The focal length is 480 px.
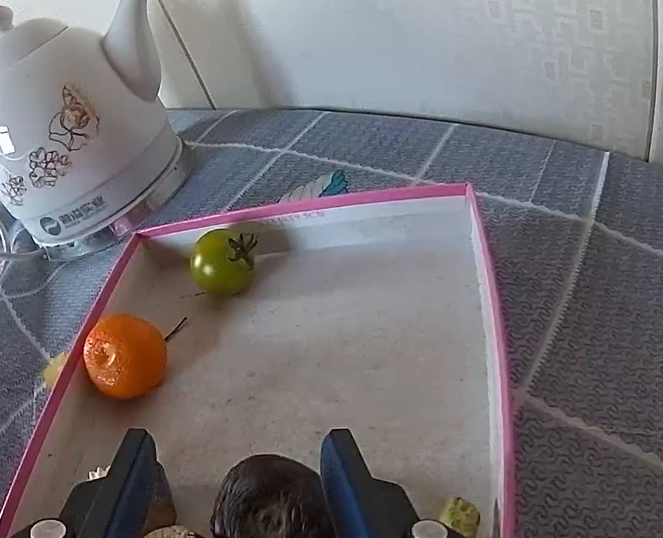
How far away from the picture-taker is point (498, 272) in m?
0.212

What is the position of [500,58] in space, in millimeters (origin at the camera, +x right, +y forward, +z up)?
(111, 265, 131)

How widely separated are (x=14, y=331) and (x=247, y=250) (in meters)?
0.175

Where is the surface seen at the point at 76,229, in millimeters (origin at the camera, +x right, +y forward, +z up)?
(-181, 305, 31)

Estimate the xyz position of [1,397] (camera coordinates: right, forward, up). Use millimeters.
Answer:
(-191, 221, -73)

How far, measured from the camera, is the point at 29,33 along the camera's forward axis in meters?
0.253

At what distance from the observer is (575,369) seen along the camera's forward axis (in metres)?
0.169

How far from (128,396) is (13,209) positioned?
199 millimetres

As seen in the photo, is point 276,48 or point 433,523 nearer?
point 433,523

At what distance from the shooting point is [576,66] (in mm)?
239

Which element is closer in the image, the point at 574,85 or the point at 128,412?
the point at 128,412

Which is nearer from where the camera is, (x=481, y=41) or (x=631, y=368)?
(x=631, y=368)

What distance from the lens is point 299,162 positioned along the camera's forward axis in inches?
12.45

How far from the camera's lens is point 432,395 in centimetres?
17.6

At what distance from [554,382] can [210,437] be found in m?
0.142

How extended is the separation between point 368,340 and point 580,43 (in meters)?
0.210

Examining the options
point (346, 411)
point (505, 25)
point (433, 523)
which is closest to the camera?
point (433, 523)

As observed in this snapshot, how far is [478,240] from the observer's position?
0.629 feet

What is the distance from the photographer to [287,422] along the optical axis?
0.599 ft

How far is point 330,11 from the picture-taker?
0.304 metres

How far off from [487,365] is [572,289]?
0.057 metres

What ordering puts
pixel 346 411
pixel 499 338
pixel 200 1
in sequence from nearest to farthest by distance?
1. pixel 499 338
2. pixel 346 411
3. pixel 200 1

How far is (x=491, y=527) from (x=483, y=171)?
7.59 inches
